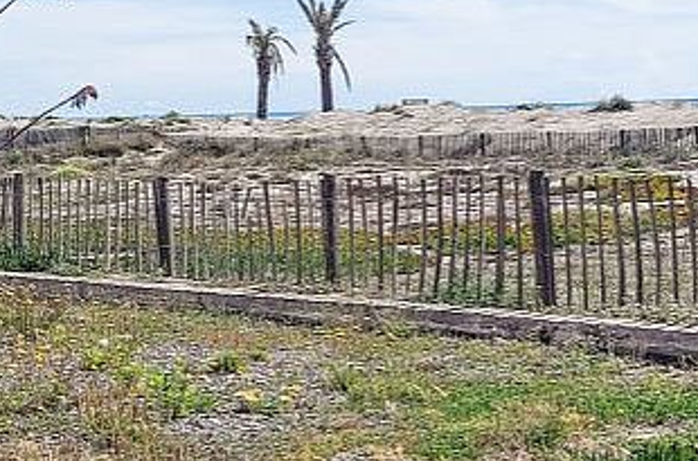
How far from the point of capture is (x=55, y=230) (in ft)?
58.8

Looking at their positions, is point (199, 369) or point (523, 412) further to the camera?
point (199, 369)

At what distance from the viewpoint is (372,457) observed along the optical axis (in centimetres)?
820

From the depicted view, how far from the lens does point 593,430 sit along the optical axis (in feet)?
28.6

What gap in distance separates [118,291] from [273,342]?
3.26 m

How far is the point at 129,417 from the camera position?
9.34 m

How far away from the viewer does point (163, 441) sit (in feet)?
28.6

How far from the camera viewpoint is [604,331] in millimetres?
11558

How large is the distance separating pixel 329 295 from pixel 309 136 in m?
40.2

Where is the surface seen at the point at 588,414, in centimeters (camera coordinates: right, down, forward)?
(132, 101, 907)

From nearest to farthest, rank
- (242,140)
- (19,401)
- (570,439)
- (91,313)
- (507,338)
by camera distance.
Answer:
(570,439) → (19,401) → (507,338) → (91,313) → (242,140)

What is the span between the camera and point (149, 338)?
12862 millimetres

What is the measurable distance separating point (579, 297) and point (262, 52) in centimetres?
6312

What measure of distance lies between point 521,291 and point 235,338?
7.45 feet

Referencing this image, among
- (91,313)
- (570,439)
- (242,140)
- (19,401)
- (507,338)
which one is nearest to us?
(570,439)

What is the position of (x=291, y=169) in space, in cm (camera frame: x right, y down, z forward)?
(-129, -137, 3745)

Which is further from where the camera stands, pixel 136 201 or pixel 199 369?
pixel 136 201

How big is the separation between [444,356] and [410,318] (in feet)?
4.72

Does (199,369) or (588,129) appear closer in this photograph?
(199,369)

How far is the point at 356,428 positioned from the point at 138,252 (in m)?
8.09

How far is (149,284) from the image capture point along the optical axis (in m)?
15.2

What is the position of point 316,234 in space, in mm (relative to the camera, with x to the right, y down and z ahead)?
(-352, 50, 18006)

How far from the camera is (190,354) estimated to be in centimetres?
1197
